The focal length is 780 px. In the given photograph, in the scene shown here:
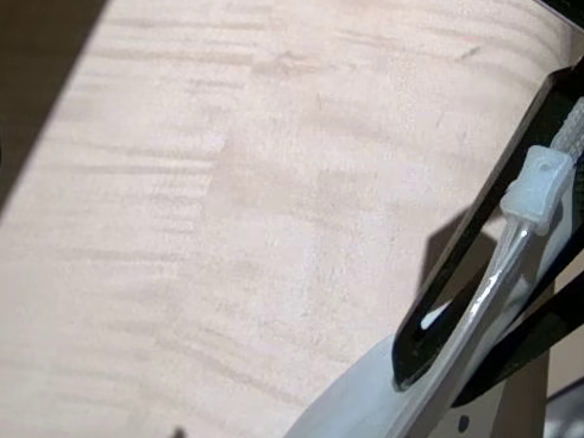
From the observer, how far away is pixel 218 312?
0.273 metres

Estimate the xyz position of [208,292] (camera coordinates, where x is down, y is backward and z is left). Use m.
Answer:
(0.026, -0.277, 0.030)

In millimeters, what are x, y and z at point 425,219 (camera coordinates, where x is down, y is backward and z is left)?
(0, -285, -48)

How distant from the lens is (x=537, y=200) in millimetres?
129

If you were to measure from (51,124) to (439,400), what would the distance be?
0.228m

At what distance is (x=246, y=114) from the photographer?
0.316m

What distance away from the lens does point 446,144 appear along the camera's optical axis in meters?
0.300

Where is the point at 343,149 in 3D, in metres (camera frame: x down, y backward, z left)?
(-0.027, -0.303, -0.020)

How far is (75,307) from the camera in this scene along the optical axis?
279 millimetres

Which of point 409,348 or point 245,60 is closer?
point 409,348

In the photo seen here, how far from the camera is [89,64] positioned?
1.111 ft

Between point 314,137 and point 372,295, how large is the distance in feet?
0.234

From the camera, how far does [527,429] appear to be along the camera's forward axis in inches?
10.13

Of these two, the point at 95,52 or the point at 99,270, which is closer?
the point at 99,270

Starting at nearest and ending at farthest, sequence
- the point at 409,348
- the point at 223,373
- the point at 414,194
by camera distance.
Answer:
the point at 409,348 → the point at 223,373 → the point at 414,194

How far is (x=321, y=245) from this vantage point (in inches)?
11.12

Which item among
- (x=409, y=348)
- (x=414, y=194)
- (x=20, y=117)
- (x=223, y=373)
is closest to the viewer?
(x=409, y=348)

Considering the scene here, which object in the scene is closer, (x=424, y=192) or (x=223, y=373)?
(x=223, y=373)

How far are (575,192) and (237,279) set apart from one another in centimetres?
16.6

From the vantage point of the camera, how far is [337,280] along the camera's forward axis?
27.6 cm

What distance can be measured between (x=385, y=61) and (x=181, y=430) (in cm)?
16.9

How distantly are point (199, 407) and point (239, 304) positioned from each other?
38mm

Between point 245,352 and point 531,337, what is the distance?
0.434ft
